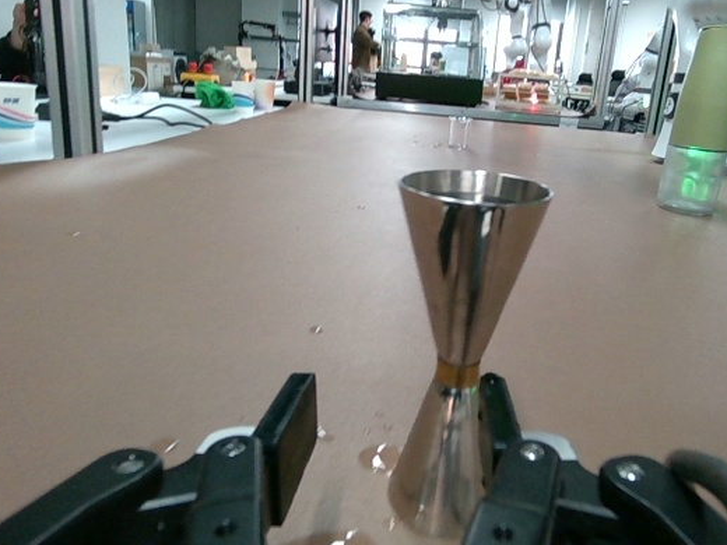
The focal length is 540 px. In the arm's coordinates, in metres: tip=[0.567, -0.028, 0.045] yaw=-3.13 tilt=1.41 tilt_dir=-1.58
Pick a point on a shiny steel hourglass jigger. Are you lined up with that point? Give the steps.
Shiny steel hourglass jigger: pixel (471, 364)
Going straight down, the gripper lands: below the picture
Offset right in the picture ≈ 0.023 m
Offset up in the picture ≈ 0.016 m
Picture right, in the arm's axes = (cos(yaw), sin(yaw)) = (cos(-3.13), sin(-3.13)) = (-1.000, -0.012)
Picture up, in the arm's axes = (-sin(yaw), cos(yaw)) = (0.012, -1.000)
Move = offset right × picture right + offset up × picture up = 0.023 × (-1.000, -0.012) + 0.016 × (0.012, -1.000) = (-0.023, -0.016) m
New position = tip + move = (0.567, -0.028) + (-0.023, -0.016) = (0.544, -0.044) m
Length of the move = √((-0.023)² + (-0.016)²) = 0.028 m
Lined up (within 0.02 m)? 0.028 ≥ 0.02, so no
